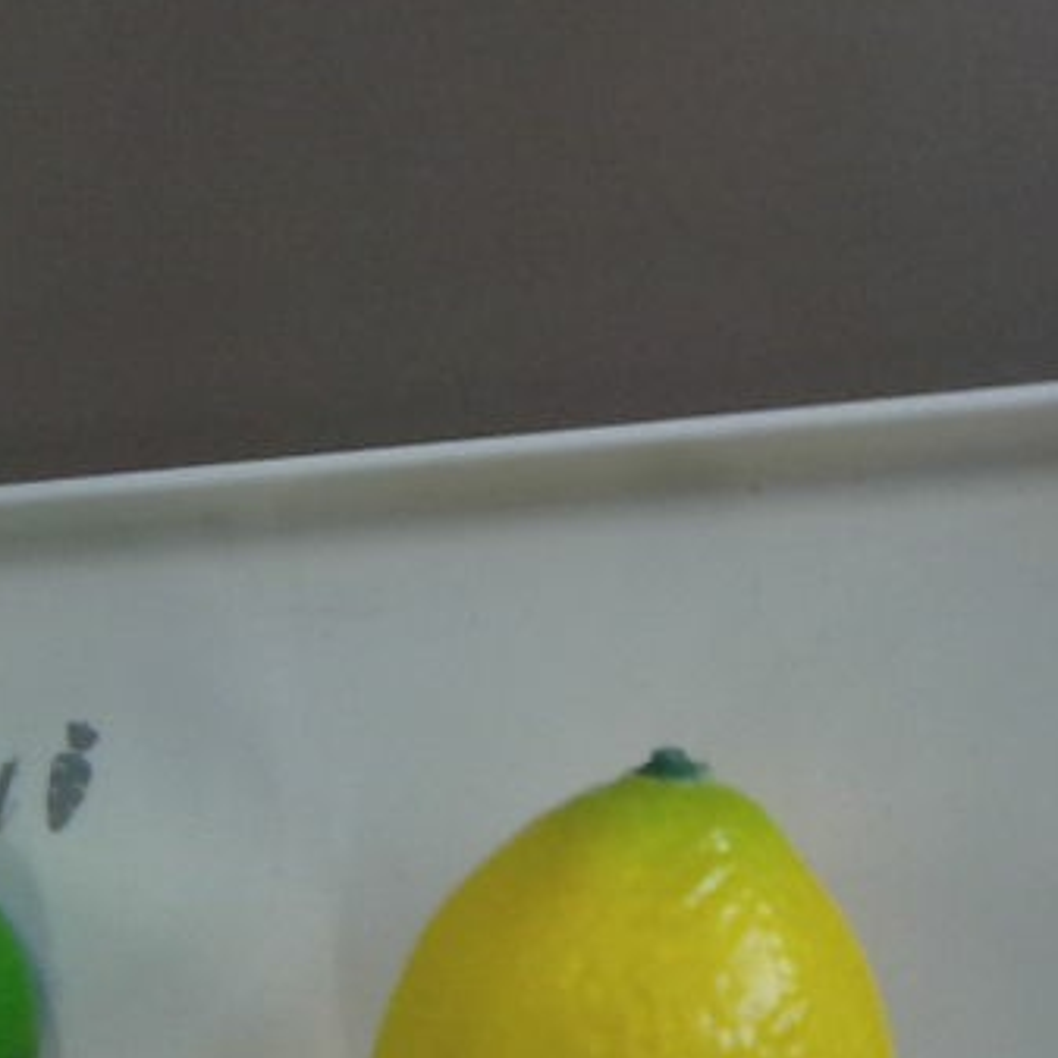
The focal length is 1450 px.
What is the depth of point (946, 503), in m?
0.21
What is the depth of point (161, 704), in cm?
22.6
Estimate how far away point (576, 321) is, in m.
0.22
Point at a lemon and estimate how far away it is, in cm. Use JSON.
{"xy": [642, 990], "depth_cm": 16.5}
